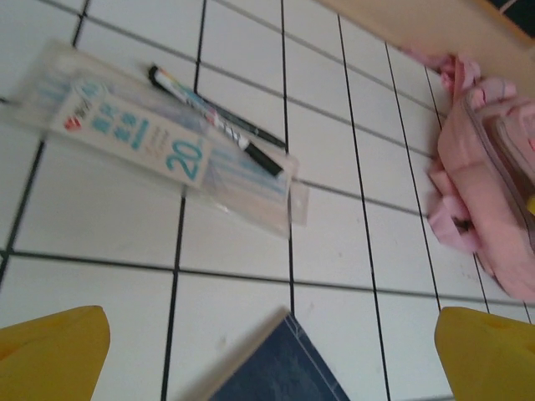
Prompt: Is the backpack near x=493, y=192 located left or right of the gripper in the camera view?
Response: Right.

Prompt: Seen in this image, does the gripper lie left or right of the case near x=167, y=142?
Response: Right.

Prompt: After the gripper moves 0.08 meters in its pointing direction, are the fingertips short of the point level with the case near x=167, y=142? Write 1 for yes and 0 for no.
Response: 1

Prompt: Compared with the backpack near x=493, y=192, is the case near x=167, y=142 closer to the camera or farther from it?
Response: Closer.

